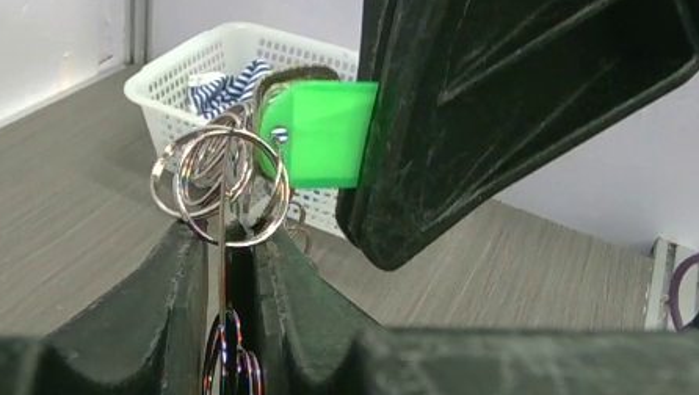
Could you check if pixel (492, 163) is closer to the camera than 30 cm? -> yep
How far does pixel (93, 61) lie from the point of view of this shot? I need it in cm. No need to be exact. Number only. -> 91
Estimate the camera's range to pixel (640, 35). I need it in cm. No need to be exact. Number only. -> 15
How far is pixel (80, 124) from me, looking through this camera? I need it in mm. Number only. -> 793
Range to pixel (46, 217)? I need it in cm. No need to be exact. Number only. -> 64
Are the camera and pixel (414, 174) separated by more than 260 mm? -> nope
